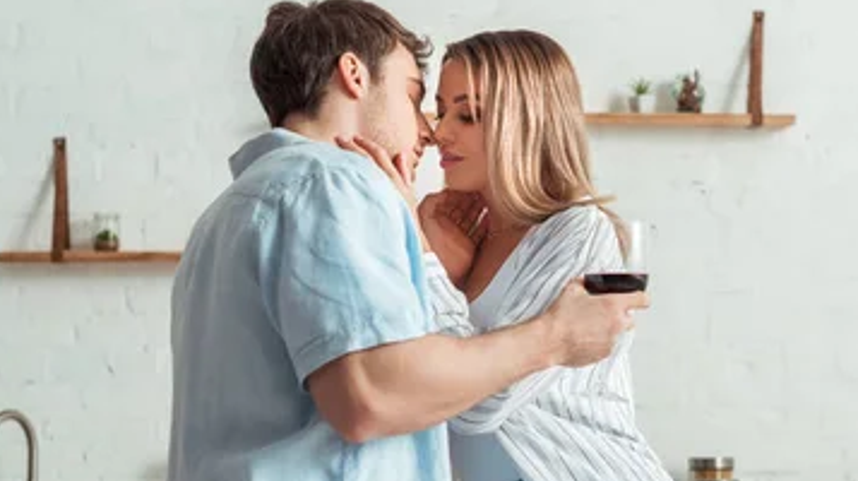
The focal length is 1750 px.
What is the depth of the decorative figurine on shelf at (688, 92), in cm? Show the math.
Edge pixels: (692, 69), (692, 114)
Real size ~ 11.3 cm
Size in pixels = 114 - 69 = 45 px
Distance from the camera = focal length * real size / size in pixels = 1750 * 11.3 / 45 = 439.4 cm
